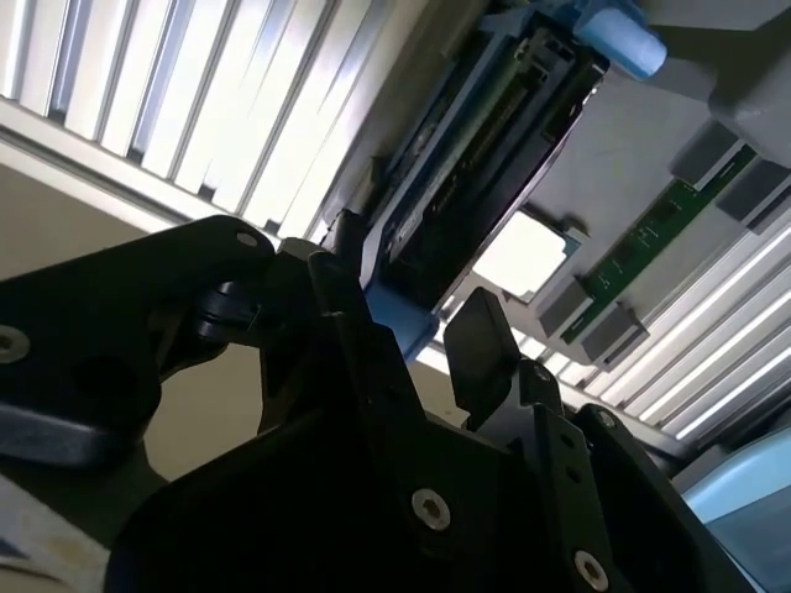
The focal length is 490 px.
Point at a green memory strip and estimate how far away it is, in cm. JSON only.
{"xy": [680, 203], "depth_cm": 25.0}
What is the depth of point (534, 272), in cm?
27.9
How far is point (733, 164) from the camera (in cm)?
23.0
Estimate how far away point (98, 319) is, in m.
0.07
